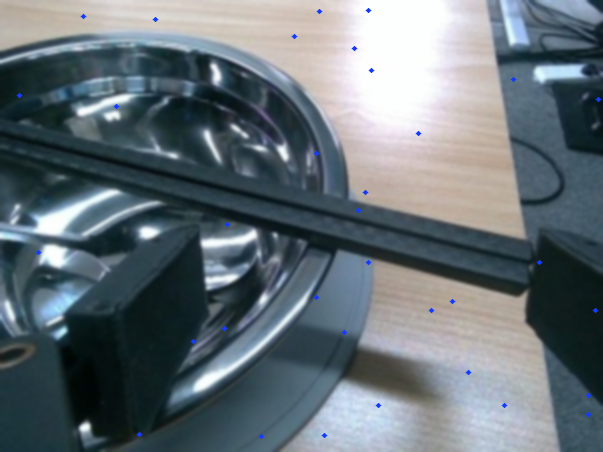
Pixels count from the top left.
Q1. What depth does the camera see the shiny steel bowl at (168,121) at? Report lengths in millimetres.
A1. 156

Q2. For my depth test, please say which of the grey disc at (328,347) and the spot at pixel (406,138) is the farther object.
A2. spot at pixel (406,138)

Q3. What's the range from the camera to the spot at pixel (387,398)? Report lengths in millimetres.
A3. 124

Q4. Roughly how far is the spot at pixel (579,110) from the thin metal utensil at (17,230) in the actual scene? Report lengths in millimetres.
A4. 1436

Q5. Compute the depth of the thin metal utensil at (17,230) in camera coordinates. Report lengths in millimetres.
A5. 126

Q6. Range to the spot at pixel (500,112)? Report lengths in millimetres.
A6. 206

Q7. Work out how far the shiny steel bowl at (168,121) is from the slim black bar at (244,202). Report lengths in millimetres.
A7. 85

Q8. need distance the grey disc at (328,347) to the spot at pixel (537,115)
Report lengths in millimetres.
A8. 1317

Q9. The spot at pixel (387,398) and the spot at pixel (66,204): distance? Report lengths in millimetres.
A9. 123

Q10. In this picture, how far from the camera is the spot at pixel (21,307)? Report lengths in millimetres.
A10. 121

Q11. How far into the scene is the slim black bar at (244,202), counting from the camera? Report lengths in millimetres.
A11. 87

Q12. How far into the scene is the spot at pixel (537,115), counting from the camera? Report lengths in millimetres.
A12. 1179

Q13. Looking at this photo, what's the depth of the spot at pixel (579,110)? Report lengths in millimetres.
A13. 1169

